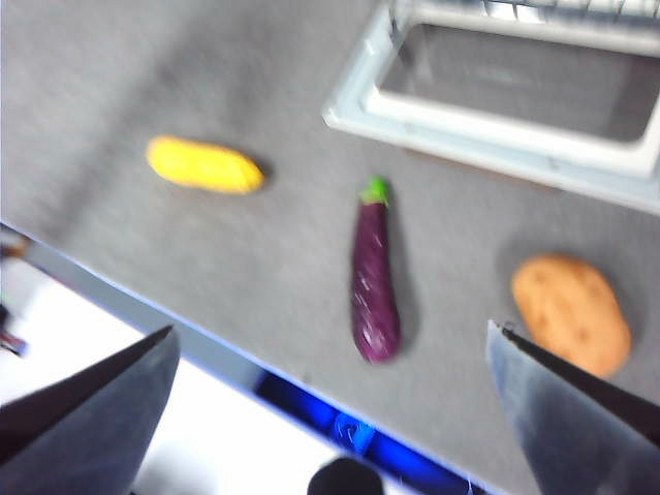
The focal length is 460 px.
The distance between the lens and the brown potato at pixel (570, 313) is 31 centimetres.
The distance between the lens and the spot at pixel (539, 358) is 11 centimetres.
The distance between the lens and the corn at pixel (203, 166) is 47 centimetres.
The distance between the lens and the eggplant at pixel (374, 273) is 38 centimetres.
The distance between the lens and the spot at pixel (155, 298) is 49 centimetres.
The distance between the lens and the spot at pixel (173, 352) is 12 centimetres.
